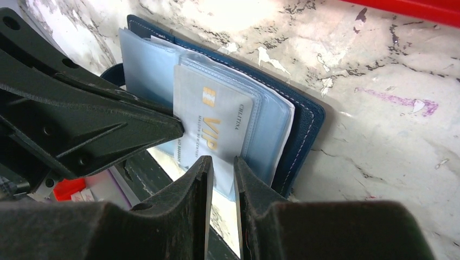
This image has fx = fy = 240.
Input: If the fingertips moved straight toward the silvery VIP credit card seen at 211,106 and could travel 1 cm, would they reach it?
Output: no
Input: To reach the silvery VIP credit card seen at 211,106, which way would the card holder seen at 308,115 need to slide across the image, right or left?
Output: left
